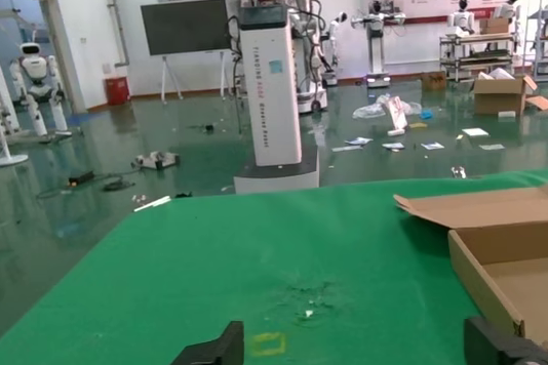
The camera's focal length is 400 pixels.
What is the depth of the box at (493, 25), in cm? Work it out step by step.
True size ≈ 36.6 cm
Opposite edges: (480, 26), (508, 25)
Size in the image = √((508 - 480)² + (26 - 25)²) = 28 px
Distance = focal length · true size / size in the image = 400 · 36.6 / 28 = 522.9 cm
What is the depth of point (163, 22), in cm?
601.6
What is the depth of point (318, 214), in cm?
69.0
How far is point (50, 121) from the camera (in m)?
4.923
